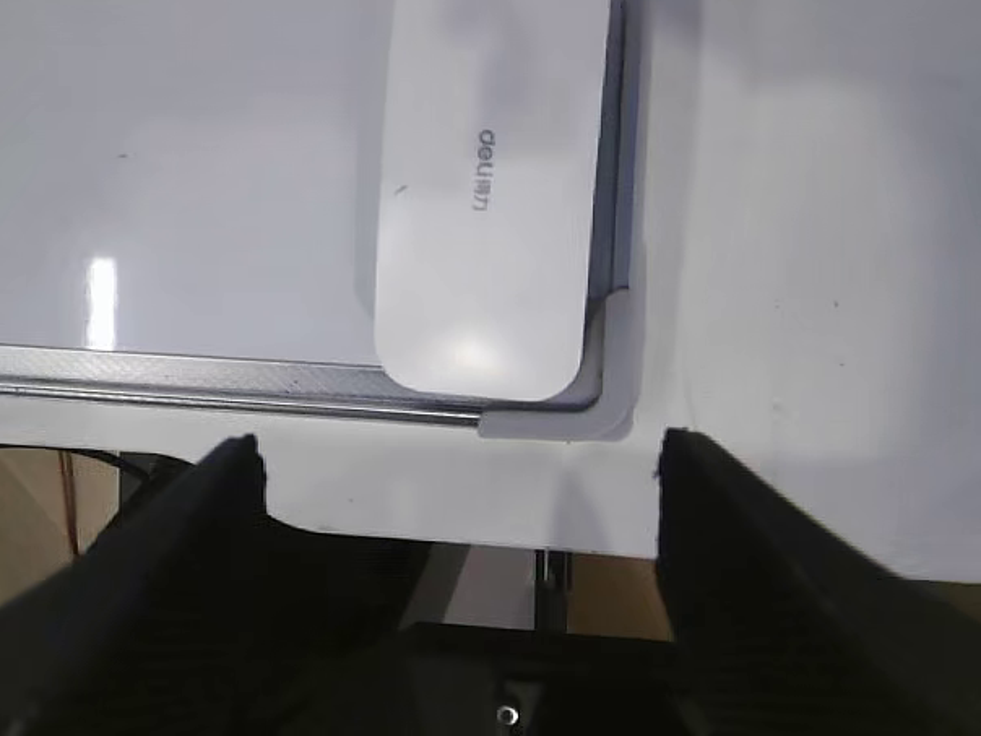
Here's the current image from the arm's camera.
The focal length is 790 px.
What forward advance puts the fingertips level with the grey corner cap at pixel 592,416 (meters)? 0.108 meters.
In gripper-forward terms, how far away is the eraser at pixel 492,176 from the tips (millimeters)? 118 millimeters.
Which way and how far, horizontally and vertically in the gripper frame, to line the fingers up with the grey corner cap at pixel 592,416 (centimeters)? Right 4.3 centimeters / down 5.6 centimeters.
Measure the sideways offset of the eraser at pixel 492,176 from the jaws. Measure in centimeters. Right 1.2 centimeters.
